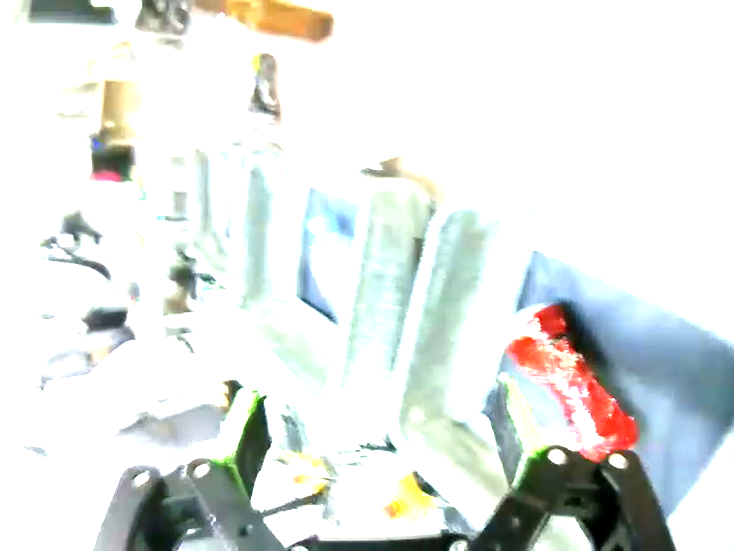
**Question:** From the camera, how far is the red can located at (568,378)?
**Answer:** roughly 25.6cm

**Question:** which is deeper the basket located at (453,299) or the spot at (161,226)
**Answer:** the spot at (161,226)

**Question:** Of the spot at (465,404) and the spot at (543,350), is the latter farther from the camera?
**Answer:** no

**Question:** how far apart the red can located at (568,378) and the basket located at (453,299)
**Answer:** roughly 11.7cm

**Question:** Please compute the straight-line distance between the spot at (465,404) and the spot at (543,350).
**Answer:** roughly 12.5cm

